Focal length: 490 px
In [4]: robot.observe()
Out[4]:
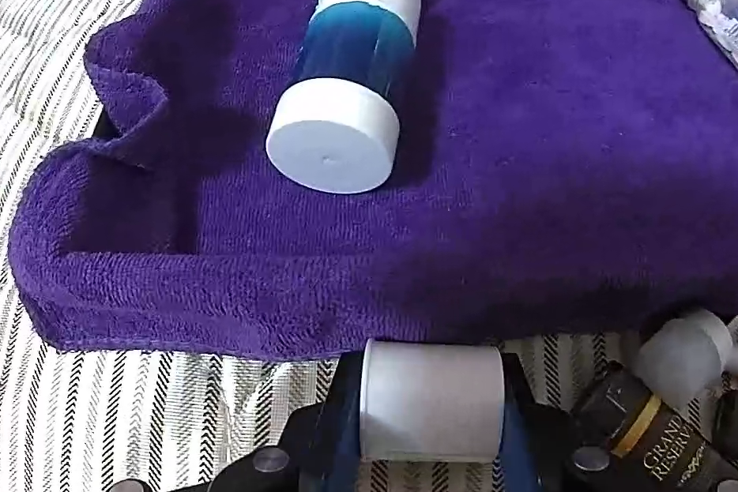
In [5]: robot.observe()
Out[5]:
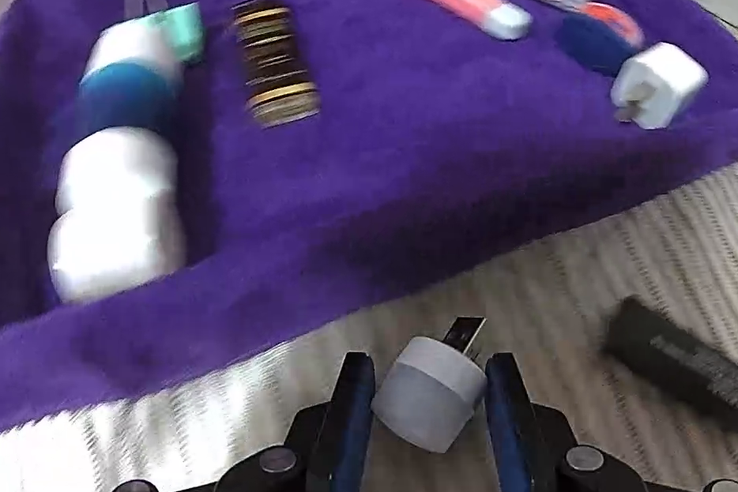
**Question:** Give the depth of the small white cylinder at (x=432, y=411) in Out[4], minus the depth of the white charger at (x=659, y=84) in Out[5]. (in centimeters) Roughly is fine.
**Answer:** -7cm

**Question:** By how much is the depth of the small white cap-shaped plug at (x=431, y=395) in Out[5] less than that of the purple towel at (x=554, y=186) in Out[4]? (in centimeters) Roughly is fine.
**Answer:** 4cm

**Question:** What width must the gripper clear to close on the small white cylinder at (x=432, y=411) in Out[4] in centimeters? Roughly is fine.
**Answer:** 3cm

